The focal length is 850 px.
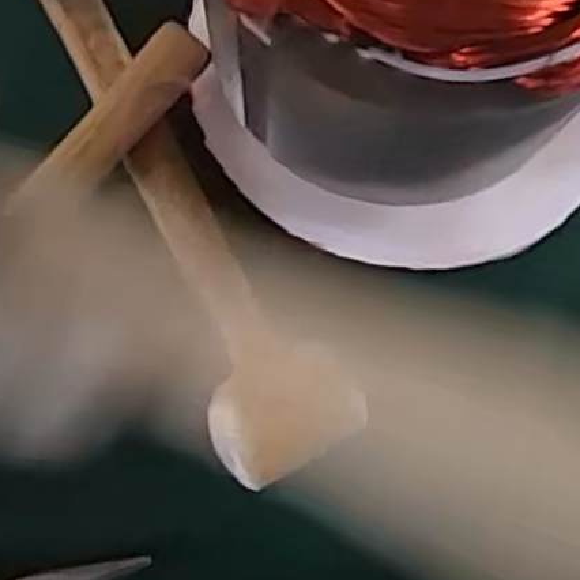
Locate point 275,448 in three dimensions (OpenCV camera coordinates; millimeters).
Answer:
(-5, 58, 327)

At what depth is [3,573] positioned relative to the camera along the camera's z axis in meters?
0.353

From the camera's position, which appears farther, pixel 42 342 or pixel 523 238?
pixel 523 238

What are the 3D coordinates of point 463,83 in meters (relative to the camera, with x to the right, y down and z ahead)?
(0.050, -0.059, 0.240)

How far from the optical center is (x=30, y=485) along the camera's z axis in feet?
1.182

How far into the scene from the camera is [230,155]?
0.377m

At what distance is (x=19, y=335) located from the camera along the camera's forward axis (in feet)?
0.543

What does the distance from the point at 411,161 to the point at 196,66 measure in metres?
0.107

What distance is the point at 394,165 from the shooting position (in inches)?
12.31

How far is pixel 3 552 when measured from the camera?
355 millimetres

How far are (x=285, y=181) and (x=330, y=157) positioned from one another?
51 mm

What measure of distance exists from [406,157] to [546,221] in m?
0.094

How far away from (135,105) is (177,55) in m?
0.028

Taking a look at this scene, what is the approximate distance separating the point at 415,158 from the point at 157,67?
0.394ft

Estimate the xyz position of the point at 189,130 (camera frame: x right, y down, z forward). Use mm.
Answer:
(-44, -70, 365)

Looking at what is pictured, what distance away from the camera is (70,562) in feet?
1.161

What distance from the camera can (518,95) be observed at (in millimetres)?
240

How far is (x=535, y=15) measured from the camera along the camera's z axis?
0.724 feet

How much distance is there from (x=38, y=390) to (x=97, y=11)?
26.1 cm
